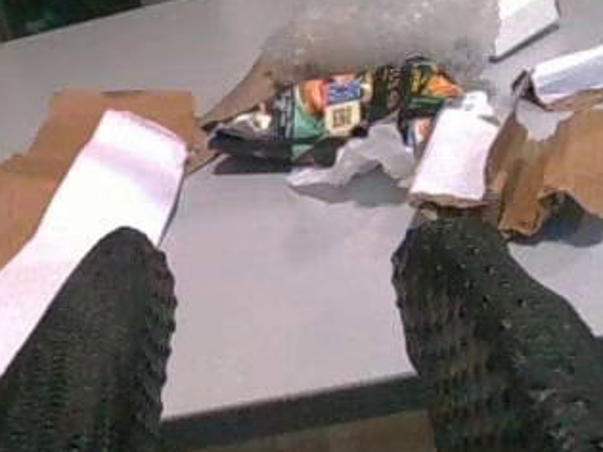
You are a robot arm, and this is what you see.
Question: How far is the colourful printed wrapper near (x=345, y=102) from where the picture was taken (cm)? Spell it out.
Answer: Thirty-eight centimetres.

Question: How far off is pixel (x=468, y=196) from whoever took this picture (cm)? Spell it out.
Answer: Twenty-nine centimetres.

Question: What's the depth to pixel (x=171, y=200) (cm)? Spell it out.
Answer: Thirty-eight centimetres.

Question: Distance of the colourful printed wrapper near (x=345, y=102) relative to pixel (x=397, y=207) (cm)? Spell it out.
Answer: Seven centimetres.

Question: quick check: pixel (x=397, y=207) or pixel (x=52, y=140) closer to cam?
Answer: Pixel (x=397, y=207).

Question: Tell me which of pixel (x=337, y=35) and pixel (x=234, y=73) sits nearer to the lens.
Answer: Pixel (x=337, y=35).

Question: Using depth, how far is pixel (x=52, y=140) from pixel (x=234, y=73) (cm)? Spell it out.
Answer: Sixteen centimetres.

